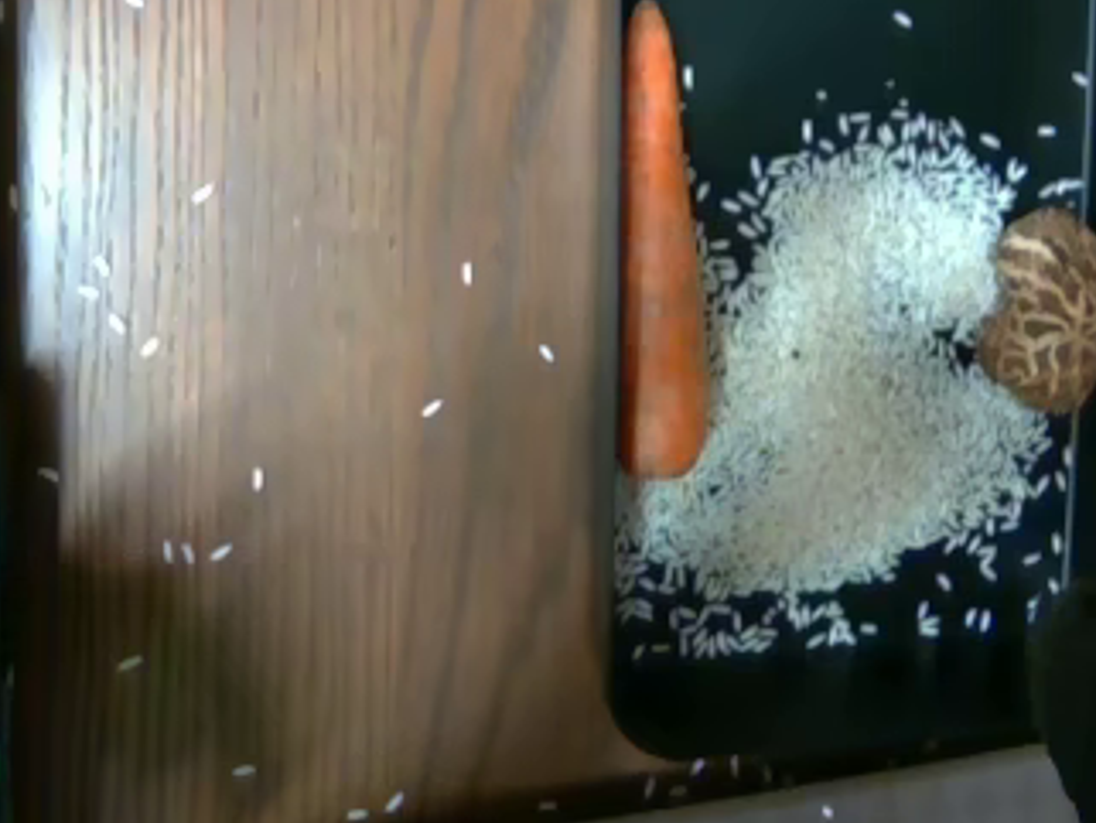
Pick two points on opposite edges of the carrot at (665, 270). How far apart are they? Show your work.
Physical size ~ 12.8 cm
Edge pixels: (665, 22), (665, 476)
Apparent size = 476 - 22 = 454 px
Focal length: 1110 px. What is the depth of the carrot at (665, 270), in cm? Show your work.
Distance from the camera = focal length * physical size / apparent size = 1110 * 12.8 / 454 = 31.3 cm
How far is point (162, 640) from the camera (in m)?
0.315
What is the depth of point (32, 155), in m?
0.297
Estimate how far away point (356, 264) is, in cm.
31.8
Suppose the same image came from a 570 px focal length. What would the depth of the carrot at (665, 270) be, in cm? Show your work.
Distance from the camera = focal length * physical size / apparent size = 570 * 12.8 / 454 = 16.1 cm
